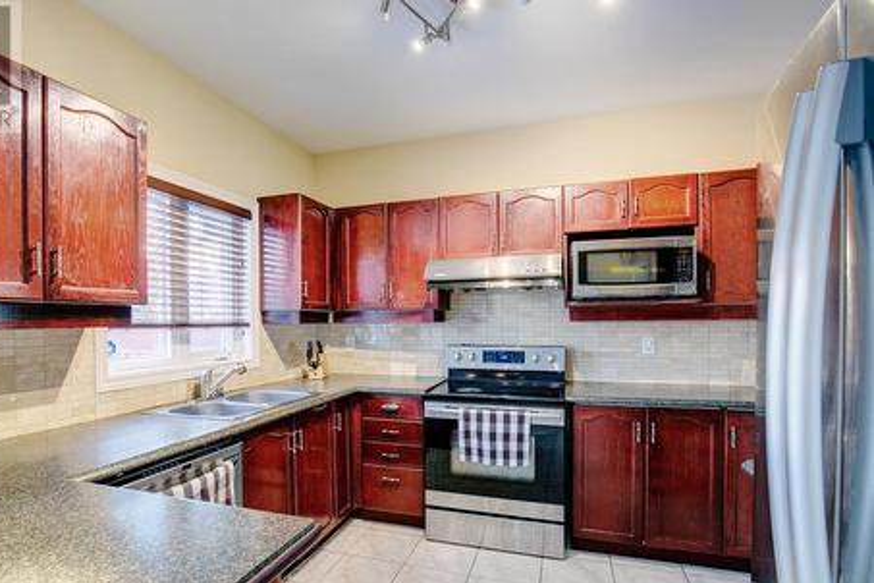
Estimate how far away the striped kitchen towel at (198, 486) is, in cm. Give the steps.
Edge pixels: (167, 491), (237, 499)
Physical size ~ 27.8 cm
Apparent size = sqrt((237 - 167)**2 + (499 - 491)**2) = 70 px
Focal length ~ 490 px
Distance = focal length * physical size / apparent size = 490 * 27.8 / 70 = 194.6 cm
